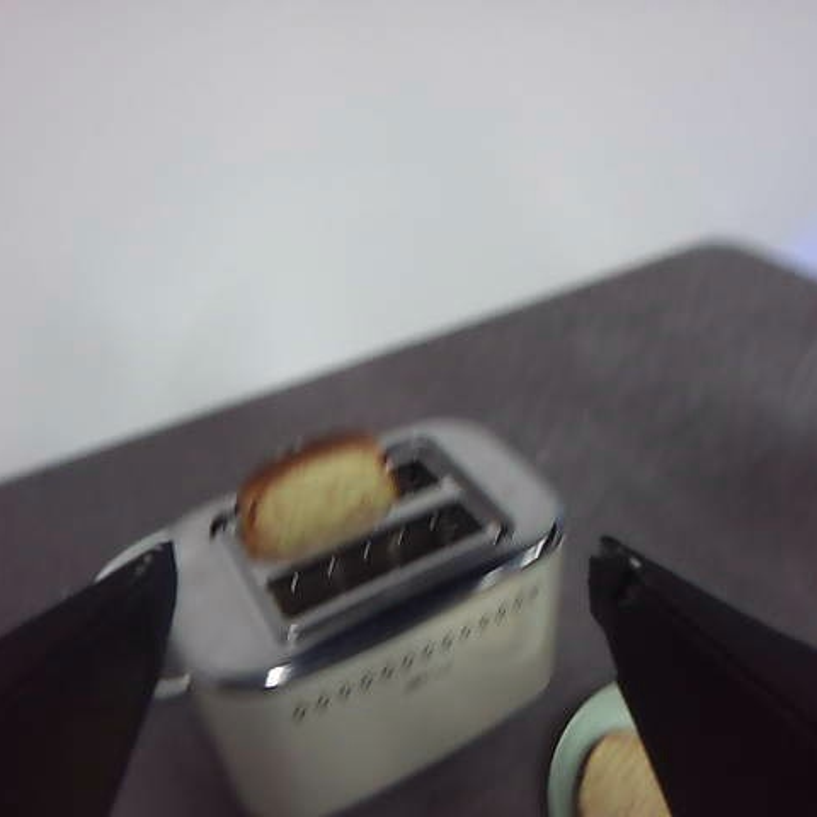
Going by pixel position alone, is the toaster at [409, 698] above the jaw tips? no
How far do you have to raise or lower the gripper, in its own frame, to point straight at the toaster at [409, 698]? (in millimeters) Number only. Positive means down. +262
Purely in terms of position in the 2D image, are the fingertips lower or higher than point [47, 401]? lower
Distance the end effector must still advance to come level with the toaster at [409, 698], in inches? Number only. 10.6
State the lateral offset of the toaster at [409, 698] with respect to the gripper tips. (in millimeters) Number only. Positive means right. +15
